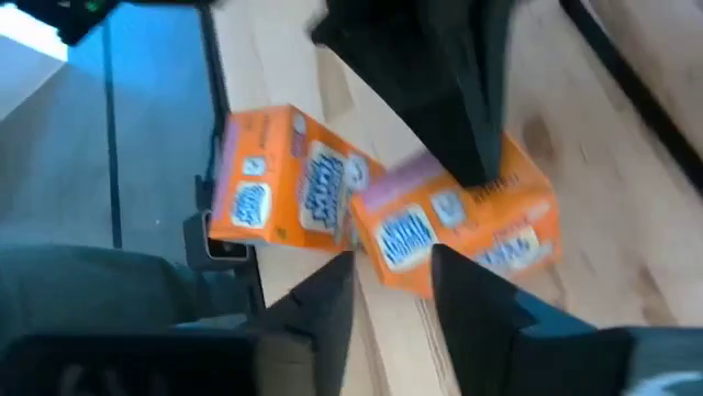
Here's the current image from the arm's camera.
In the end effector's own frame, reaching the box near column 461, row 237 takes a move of 24 millimetres right, 1 millimetre up and 13 millimetres forward.
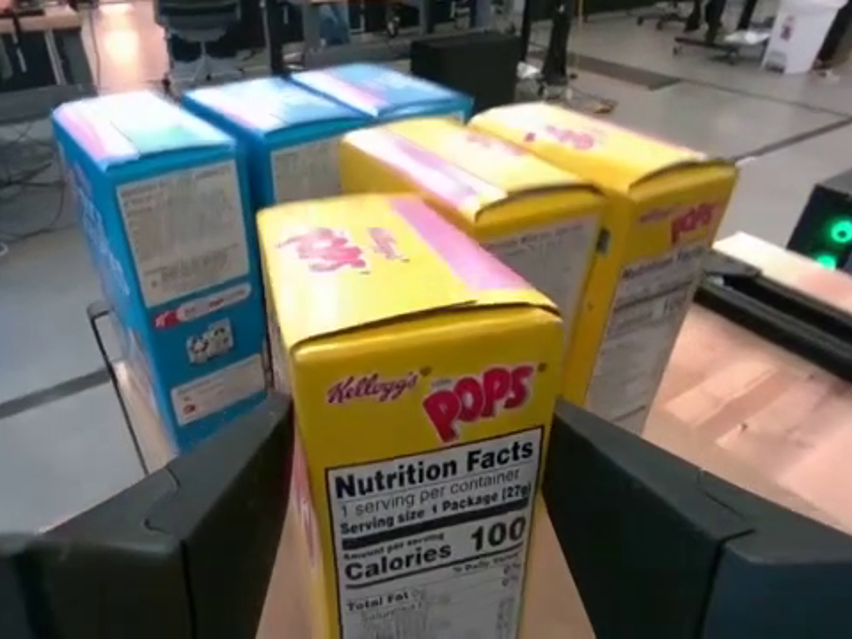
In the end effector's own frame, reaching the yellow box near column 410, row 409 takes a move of 4 millimetres left, 14 millimetres up and 19 millimetres back.
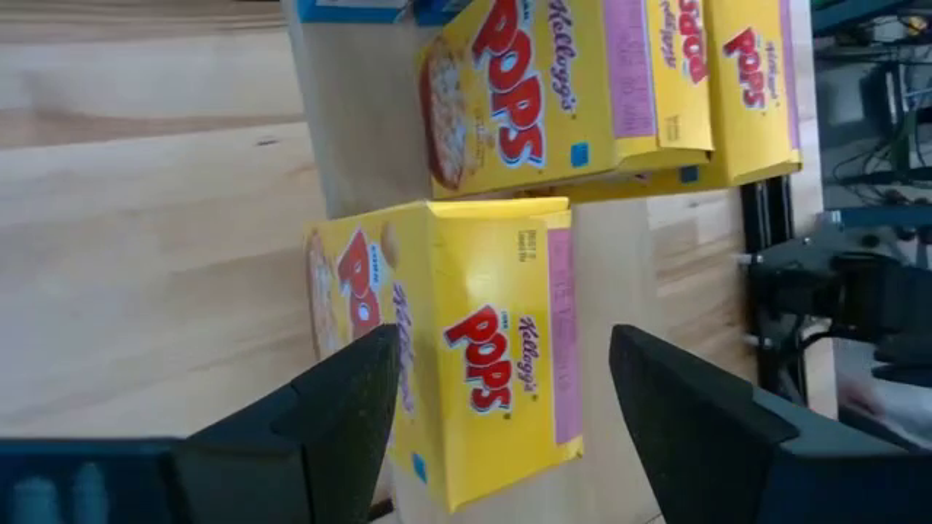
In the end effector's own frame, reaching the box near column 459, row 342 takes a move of 12 millimetres left, 3 millimetres up and 3 millimetres back.
